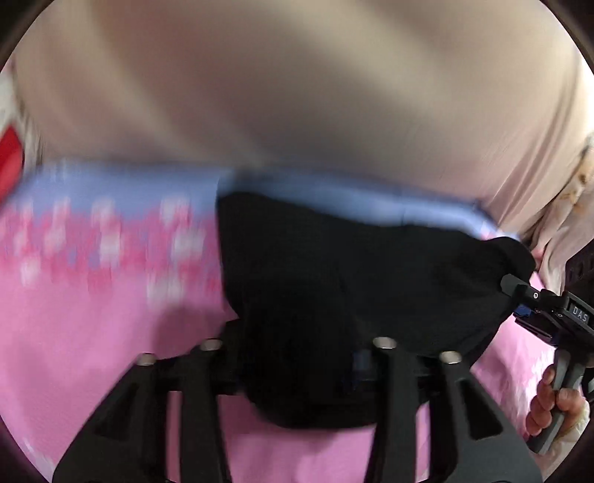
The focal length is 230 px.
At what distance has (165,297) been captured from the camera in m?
0.161

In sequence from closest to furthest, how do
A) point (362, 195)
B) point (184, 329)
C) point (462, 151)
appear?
1. point (184, 329)
2. point (462, 151)
3. point (362, 195)

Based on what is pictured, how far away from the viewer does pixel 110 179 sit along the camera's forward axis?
253 millimetres

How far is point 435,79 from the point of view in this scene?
0.523ft

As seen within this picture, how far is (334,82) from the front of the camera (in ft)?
0.551

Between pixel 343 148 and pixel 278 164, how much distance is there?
0.086m

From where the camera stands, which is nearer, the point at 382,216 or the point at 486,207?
the point at 382,216

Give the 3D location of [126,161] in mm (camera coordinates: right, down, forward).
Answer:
(-251, -122, 249)

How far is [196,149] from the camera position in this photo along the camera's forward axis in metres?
0.252

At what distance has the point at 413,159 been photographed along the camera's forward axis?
0.257 metres

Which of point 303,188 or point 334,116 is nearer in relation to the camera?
point 334,116

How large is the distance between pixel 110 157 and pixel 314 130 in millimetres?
297

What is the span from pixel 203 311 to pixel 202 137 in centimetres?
20.0

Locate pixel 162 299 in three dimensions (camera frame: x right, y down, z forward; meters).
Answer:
(-0.110, 0.045, 0.159)

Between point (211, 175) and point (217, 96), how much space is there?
5.05 inches

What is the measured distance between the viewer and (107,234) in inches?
7.37

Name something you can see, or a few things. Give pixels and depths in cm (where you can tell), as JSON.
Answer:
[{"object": "pink floral bedspread", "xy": [93, 334]}, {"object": "beige curtain", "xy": [297, 93], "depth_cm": 18.2}, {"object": "floral cloth", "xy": [564, 203]}]

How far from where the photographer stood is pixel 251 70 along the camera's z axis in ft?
0.522
